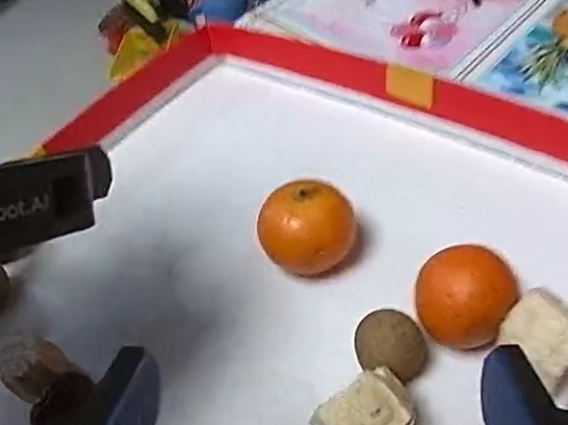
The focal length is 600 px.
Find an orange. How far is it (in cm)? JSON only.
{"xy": [465, 287], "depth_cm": 17.2}
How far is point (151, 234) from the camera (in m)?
0.253
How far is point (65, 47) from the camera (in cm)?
240.3
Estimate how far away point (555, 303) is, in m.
0.168
